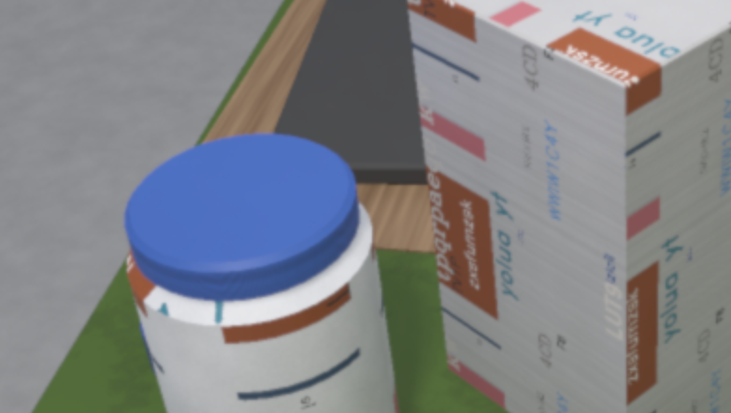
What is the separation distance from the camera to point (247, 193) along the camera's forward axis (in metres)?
0.43

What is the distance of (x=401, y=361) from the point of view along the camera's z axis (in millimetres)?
536

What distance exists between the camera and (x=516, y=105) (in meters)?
0.41

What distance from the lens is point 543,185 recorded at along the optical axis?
0.42 metres

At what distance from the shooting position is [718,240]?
434 mm

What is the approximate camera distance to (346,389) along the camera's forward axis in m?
0.44
